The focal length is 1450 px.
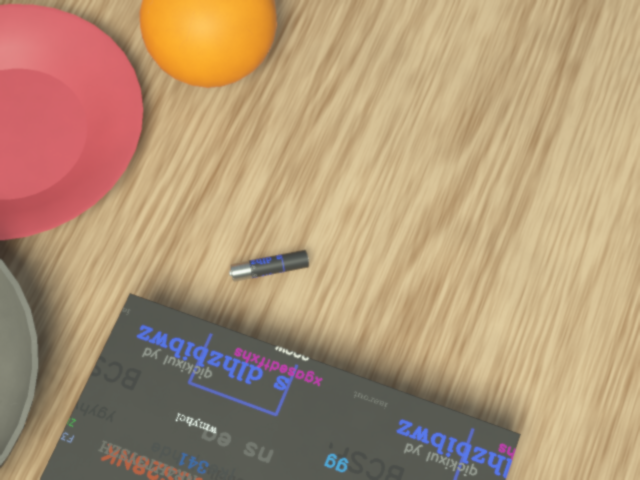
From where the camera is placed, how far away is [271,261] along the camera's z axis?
0.818 m

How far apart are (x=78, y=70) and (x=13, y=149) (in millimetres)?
63

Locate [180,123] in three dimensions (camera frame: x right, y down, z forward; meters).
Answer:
(-0.084, -0.070, 0.870)

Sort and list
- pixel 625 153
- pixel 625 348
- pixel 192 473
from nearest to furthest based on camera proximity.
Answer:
pixel 192 473 < pixel 625 348 < pixel 625 153

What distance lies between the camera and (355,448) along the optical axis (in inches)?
28.86

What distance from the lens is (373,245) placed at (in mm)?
834

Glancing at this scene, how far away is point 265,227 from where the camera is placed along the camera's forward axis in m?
0.839

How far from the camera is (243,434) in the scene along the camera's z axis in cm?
73.6

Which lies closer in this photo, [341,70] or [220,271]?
[220,271]

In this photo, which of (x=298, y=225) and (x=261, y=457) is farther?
(x=298, y=225)

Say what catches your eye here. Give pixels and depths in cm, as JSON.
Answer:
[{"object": "battery", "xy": [269, 265], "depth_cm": 81.7}]

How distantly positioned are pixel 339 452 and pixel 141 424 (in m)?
0.102

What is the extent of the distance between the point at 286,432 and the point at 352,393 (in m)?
0.040

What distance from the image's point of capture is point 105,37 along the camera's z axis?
2.856 ft

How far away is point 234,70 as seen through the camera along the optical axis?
841 millimetres

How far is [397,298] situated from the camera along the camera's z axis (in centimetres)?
82.0

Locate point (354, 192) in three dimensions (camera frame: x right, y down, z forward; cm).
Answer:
(2.0, -2.8, 84.9)

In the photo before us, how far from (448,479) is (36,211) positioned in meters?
0.284
